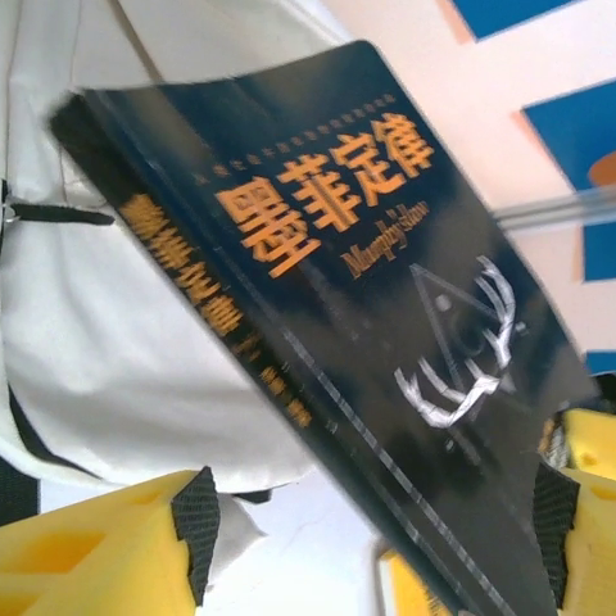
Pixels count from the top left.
If you cut the picture in two and binned the half without the part of the backpack @ (111, 322), which half, right or left, did you bin?
Answer:
Right.
For someone behind the camera facing the same way, is the backpack @ (111, 322) on their left-hand side?
Answer:
Yes.
